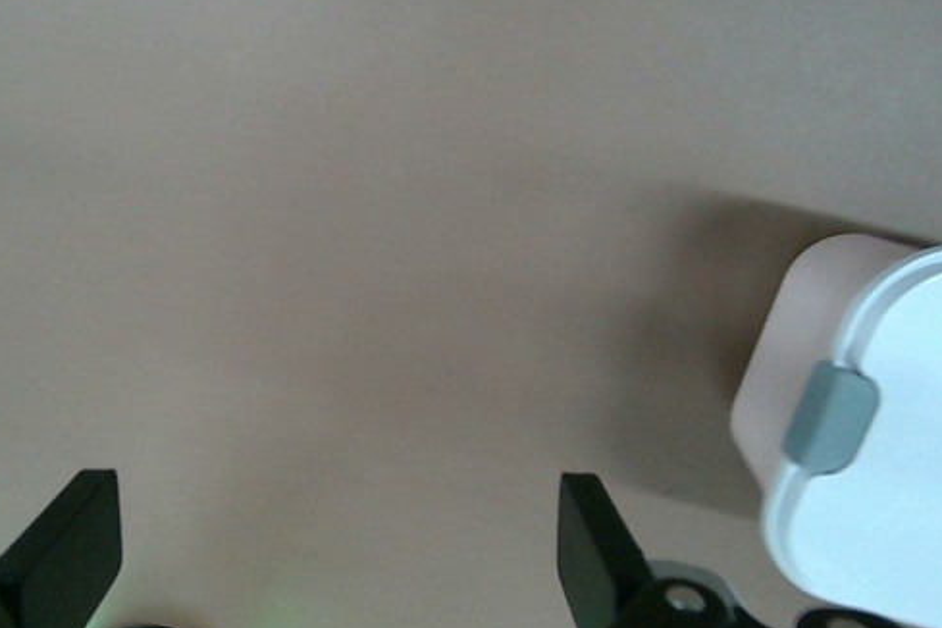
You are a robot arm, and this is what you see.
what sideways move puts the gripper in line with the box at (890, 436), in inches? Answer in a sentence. The left/right displacement of the box at (890, 436) relative to the tool tip is 11.9 inches to the right.
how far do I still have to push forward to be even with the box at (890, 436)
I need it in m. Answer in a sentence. Looking down the gripper's axis, the fingertips are behind the box at (890, 436) by 0.259 metres.
